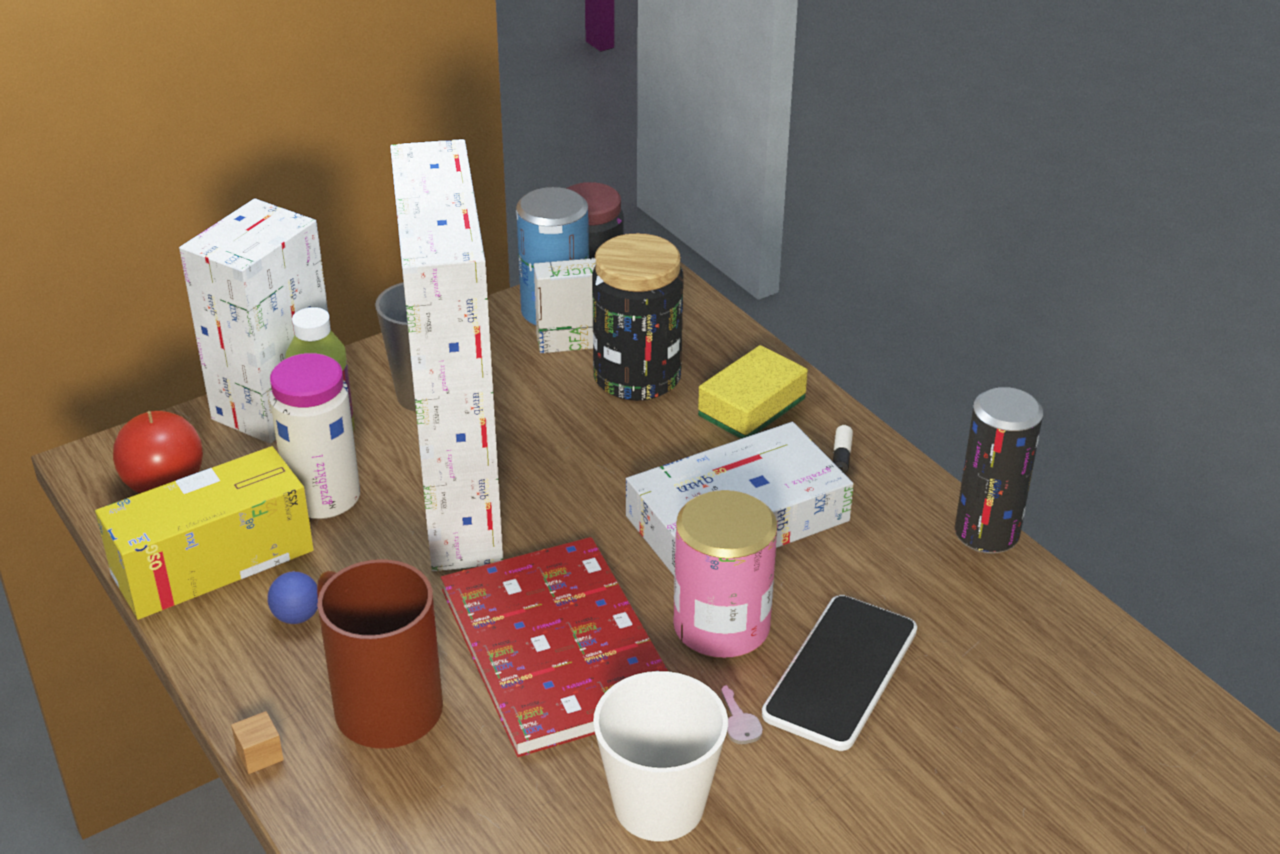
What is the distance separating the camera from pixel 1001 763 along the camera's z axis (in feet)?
3.973

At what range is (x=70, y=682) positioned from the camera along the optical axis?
206.1cm

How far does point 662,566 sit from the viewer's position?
1.371 metres

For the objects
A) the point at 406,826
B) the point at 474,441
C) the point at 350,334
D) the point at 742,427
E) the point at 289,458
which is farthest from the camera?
the point at 350,334

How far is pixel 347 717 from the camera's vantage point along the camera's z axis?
3.971 feet

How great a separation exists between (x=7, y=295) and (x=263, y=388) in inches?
17.65

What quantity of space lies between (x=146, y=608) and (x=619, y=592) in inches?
14.34

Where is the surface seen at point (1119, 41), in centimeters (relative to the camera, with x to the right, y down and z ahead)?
(114.4, -91.9, 408.4)

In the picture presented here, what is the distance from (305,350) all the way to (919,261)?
2063 millimetres

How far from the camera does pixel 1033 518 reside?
8.914 ft

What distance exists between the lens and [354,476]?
1.408m

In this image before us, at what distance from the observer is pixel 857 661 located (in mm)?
1277

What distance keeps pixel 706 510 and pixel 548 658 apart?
0.528 feet

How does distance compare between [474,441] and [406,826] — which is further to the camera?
[474,441]

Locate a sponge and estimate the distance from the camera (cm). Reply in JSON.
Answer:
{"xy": [752, 392], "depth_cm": 149.8}

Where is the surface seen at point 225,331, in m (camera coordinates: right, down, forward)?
(-0.348, -0.080, 1.437)

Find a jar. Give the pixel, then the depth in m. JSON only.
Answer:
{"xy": [316, 431], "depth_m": 1.352}

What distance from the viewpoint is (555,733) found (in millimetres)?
1217

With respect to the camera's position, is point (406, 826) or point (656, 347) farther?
point (656, 347)
